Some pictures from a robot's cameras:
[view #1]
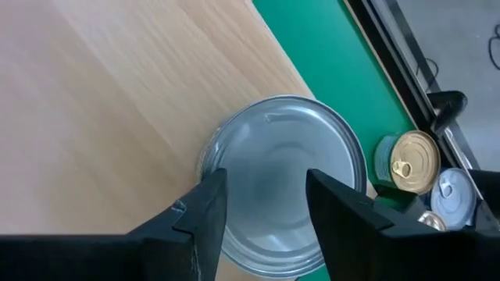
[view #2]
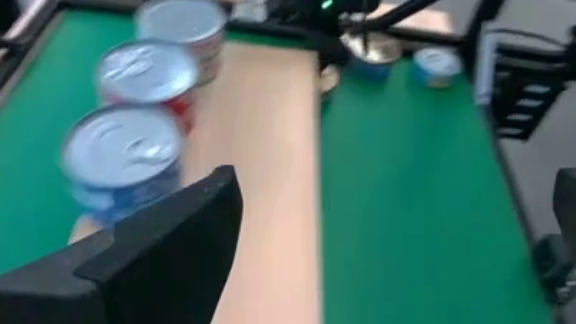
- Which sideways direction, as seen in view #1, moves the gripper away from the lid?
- left
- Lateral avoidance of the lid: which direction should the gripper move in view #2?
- right
